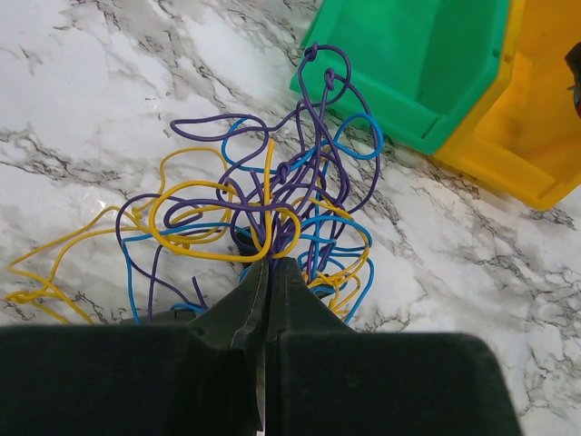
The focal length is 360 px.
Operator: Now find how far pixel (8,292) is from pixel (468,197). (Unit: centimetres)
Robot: Around 33.8 centimetres, point to point.
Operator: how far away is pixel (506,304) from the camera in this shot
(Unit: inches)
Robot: Around 12.0 inches.
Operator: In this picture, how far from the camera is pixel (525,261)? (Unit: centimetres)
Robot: 32.0 centimetres, roughly.
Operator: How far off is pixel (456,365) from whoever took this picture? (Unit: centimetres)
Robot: The camera is 3.1 centimetres from pixel (456,365).
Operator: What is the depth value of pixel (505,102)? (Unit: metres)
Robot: Depth: 0.339 metres.
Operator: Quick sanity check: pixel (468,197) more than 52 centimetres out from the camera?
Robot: No.
